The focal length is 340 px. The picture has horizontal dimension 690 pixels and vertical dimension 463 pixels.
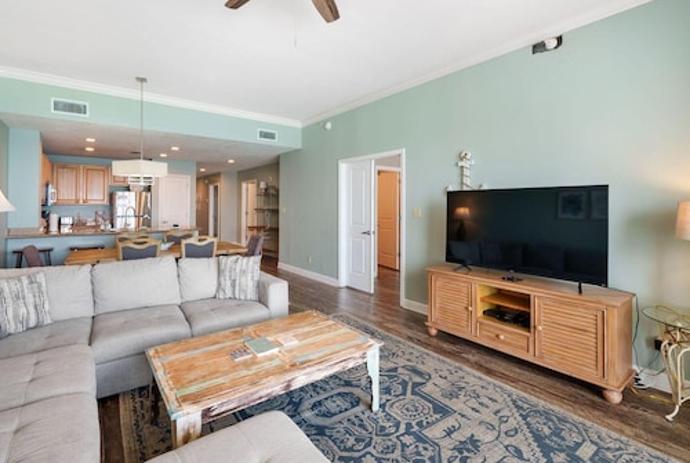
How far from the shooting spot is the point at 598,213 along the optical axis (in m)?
2.65

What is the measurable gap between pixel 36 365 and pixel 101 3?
259cm

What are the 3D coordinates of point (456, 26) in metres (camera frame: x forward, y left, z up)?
(3.03, -0.94, 1.76)

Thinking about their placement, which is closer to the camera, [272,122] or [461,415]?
[461,415]

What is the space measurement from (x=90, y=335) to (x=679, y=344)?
3.81m

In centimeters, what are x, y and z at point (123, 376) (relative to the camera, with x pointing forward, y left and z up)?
(215, 151, -98)

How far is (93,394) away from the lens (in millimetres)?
1542

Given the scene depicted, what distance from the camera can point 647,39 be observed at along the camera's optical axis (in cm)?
267

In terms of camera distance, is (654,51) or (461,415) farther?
(654,51)

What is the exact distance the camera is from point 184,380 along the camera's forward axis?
5.18ft

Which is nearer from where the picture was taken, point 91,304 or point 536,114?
point 91,304

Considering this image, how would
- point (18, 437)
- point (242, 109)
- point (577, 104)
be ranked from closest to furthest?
1. point (18, 437)
2. point (577, 104)
3. point (242, 109)

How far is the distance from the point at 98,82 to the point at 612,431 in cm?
586

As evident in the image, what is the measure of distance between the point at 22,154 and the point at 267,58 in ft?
12.3

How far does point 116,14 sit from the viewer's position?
103 inches

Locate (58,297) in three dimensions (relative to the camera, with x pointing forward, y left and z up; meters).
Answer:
(2.35, 2.15, -0.50)

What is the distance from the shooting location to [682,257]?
8.37ft

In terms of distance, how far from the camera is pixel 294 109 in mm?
5389

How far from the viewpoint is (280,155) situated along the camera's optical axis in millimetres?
6747

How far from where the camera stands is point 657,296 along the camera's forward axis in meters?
2.64

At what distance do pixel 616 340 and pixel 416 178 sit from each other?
2.51 m

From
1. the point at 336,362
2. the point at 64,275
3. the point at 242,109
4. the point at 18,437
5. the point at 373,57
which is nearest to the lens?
the point at 18,437

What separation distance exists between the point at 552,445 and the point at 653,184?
6.63ft
